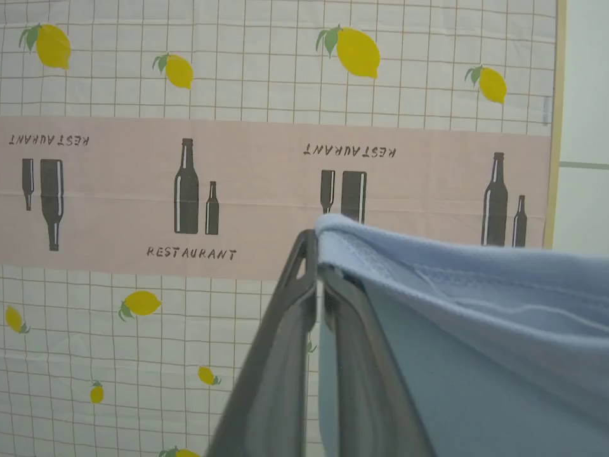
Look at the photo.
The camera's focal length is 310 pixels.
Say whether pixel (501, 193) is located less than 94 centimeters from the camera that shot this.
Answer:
Yes.
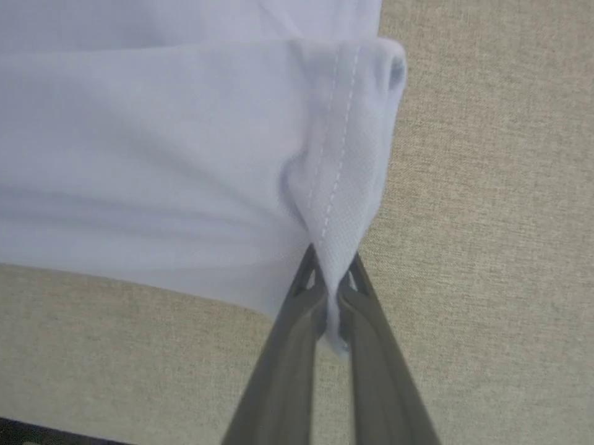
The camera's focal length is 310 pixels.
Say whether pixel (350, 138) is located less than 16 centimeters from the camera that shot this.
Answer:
Yes.
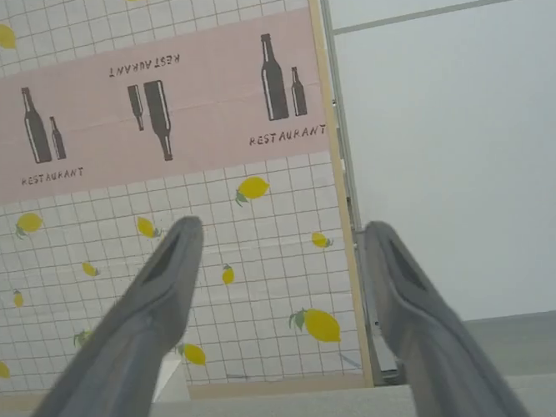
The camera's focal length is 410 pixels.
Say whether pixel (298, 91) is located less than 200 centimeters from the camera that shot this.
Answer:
Yes.
